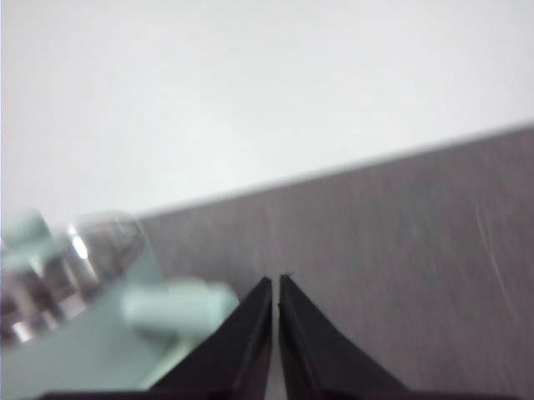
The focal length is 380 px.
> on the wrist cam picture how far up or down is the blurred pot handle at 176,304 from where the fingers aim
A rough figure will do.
down: 88 mm
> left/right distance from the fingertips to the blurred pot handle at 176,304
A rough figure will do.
left: 67 mm
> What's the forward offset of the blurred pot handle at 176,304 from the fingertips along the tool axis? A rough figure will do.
roughly 108 mm
